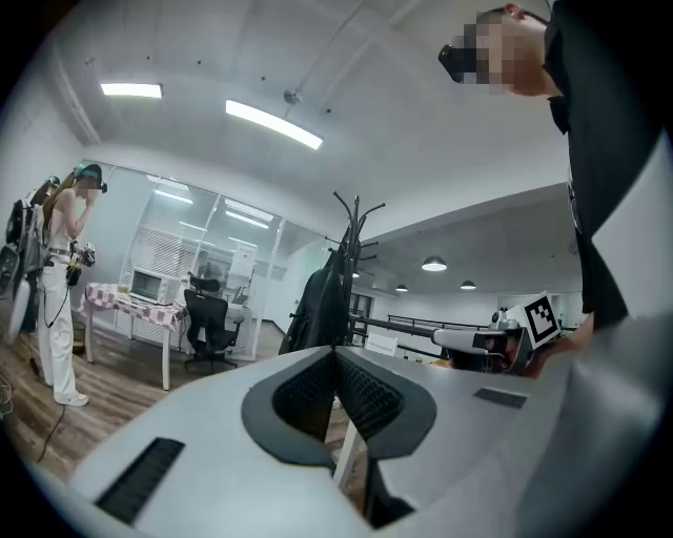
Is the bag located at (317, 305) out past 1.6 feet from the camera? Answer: Yes
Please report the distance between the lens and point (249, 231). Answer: 7.4 feet
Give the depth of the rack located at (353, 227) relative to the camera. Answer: 2.7 feet
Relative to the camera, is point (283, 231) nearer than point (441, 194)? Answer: No
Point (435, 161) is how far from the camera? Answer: 5.3 feet
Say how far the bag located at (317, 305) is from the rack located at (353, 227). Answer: 1.5 feet
